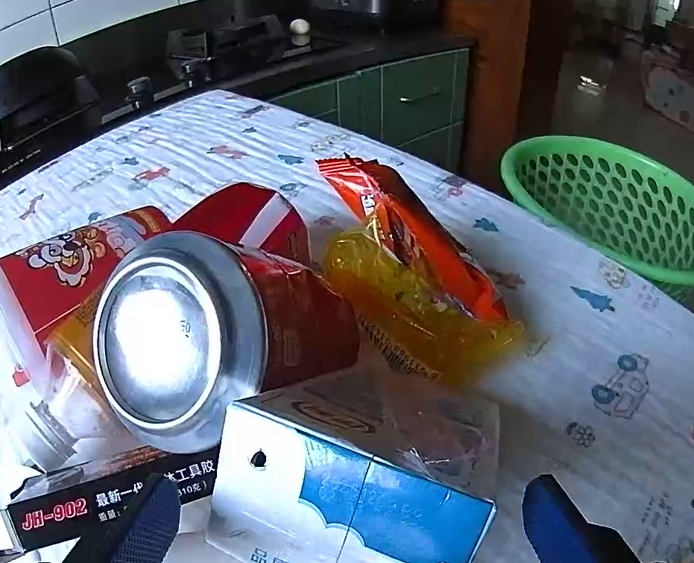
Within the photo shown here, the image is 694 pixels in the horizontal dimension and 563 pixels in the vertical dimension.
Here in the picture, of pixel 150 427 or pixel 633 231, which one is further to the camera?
pixel 633 231

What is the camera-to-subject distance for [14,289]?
184 millimetres

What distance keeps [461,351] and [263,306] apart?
116 mm

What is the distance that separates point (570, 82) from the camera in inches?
134.46

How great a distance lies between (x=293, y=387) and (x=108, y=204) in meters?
0.348

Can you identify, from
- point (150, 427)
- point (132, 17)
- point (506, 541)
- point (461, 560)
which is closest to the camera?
point (461, 560)

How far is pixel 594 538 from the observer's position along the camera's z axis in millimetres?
73

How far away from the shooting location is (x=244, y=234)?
0.221 m

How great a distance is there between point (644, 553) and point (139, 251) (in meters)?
0.232

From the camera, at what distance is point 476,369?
229mm

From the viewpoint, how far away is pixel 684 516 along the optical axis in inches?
6.10

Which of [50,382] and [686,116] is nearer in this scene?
[50,382]

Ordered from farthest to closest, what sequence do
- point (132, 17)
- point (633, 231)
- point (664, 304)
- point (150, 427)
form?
point (132, 17) → point (633, 231) → point (664, 304) → point (150, 427)

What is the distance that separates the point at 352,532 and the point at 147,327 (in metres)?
0.077

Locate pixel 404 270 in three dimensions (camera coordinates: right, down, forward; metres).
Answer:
(0.026, -0.005, 0.211)

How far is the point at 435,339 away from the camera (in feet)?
0.669

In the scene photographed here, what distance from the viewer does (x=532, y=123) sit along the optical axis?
120.3 centimetres

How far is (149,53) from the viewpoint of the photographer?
987 mm

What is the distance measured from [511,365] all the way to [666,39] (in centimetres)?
549.8

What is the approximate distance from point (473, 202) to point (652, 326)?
167 mm

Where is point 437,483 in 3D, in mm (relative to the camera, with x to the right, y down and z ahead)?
(18, 40, 85)

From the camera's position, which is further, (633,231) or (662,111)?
(662,111)

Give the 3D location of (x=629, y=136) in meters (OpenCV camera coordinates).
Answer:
(1.853, -1.044, 2.556)
